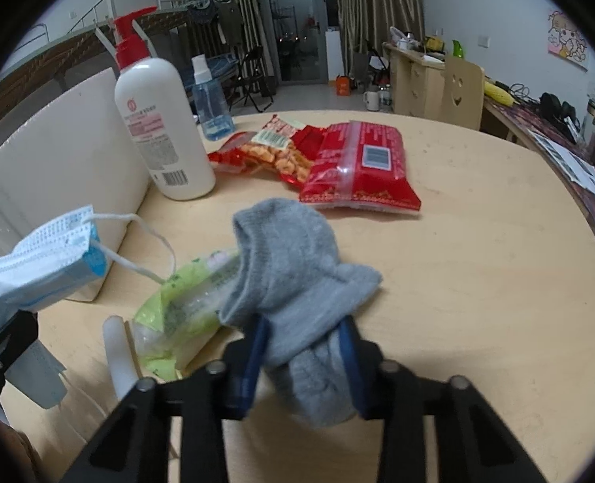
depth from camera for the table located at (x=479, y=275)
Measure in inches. Somewhere near 5.2 in.
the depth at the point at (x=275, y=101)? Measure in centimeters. Somewhere near 258.4 cm.
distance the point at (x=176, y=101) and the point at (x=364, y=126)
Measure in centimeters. They're about 16.3 cm apart.
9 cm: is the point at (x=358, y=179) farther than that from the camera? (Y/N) Y
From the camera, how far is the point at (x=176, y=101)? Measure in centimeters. 14.6 cm from the camera.
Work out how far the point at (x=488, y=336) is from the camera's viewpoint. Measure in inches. 4.2 in from the camera.
